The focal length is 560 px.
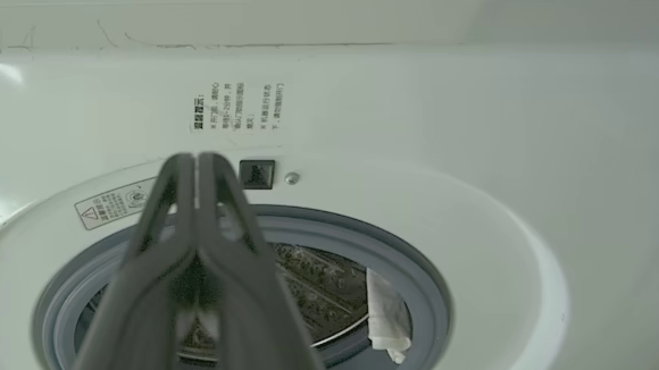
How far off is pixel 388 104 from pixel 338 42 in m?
0.047

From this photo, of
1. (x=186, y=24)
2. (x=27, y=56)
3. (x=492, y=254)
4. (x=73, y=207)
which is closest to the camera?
(x=27, y=56)

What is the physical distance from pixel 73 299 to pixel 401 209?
246 millimetres

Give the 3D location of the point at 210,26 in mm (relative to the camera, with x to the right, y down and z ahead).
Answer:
(-62, -84, 285)

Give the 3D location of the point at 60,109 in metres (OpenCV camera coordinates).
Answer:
(-0.140, -0.039, 0.270)

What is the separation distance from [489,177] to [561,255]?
0.346 feet

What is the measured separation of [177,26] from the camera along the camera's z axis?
281 millimetres

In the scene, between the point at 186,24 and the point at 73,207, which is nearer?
the point at 186,24

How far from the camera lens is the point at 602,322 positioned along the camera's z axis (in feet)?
1.649

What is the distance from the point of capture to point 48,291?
0.387 meters

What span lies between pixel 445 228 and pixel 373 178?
0.077m

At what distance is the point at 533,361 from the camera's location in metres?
0.534

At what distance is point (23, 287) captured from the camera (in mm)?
379

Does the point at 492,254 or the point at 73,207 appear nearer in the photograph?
the point at 73,207

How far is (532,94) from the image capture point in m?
0.332

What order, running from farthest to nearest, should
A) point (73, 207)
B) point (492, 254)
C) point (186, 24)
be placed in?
point (492, 254)
point (73, 207)
point (186, 24)

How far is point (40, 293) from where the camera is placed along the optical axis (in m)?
0.387

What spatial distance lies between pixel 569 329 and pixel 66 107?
16.60 inches

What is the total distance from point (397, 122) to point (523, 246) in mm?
161

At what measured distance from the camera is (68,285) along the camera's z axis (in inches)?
15.15

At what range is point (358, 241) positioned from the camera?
408mm

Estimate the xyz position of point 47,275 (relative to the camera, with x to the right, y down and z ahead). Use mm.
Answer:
(-202, 67, 375)

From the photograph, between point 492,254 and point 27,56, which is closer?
point 27,56
